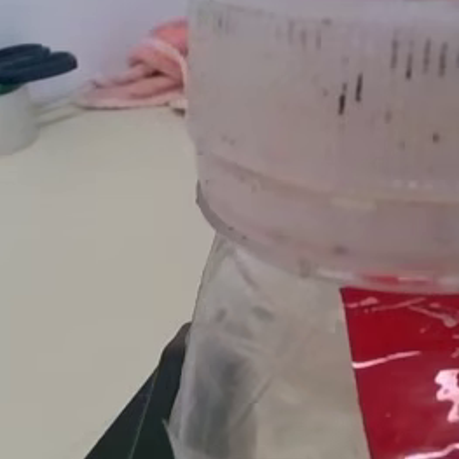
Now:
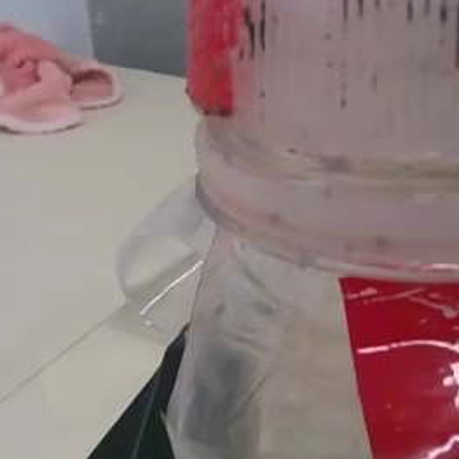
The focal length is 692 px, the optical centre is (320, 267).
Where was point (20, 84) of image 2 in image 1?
hidden
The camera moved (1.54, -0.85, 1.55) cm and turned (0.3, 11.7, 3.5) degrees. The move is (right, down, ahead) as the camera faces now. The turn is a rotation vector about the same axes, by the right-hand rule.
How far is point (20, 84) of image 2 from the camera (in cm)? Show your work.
Same point in image 1: hidden, so can't triangulate
Estimated depth ≈ 60.0 cm
